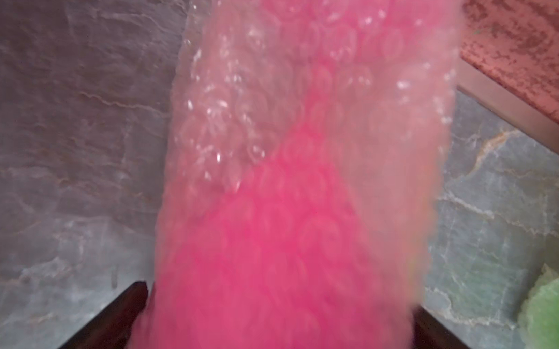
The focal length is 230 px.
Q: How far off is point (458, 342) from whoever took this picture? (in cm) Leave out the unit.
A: 7.0
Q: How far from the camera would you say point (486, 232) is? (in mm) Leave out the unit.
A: 180
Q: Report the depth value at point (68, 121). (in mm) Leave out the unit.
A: 106
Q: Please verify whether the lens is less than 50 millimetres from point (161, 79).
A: No.
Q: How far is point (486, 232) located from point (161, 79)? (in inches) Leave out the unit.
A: 9.3
